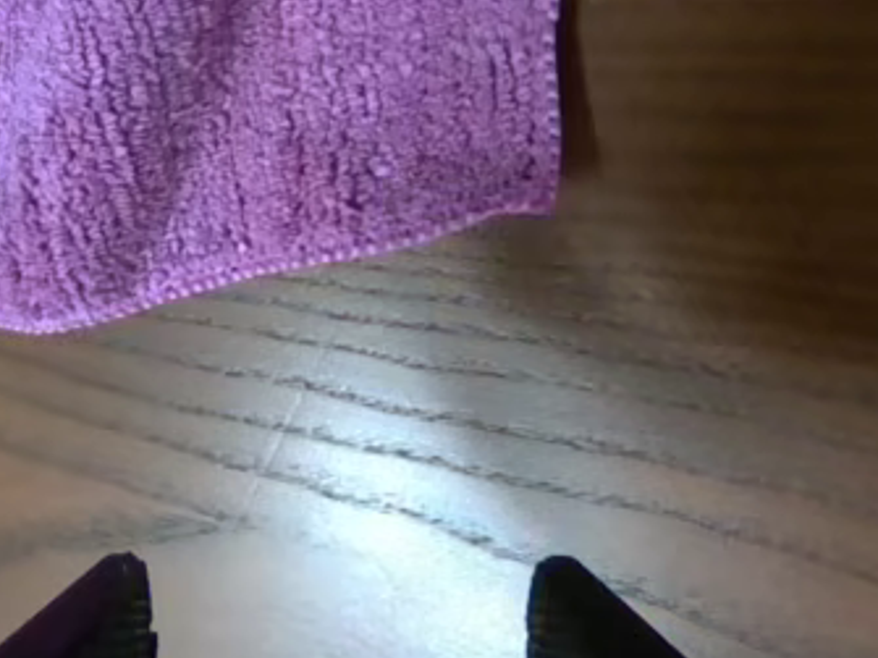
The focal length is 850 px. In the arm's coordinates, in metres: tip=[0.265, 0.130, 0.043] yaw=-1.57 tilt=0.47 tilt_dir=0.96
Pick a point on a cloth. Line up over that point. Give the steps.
Cloth: at (22, 87)
Spot straight below the gripper: (457, 468)
Gap right in the image ≈ -0.084 m
Gap up in the image ≈ 0.064 m
Image right, in the arm's axes = (cos(yaw), sin(yaw)) = (cos(-1.57), sin(-1.57)) = (0.001, -1.000)
Image up, in the arm's axes = (-sin(yaw), cos(yaw)) = (1.000, 0.001)
Move = gap right × image right + gap up × image up = -0.084 × (0.001, -1.000) + 0.064 × (1.000, 0.001) = (0.064, 0.084) m
Goal = tip + move = (0.265, 0.130) + (0.064, 0.084) = (0.329, 0.214) m
Distance to move = √(0.064² + 0.084²) = 0.106 m
Lined up already (within 0.02 m)? 0.106 ≥ 0.02, so no
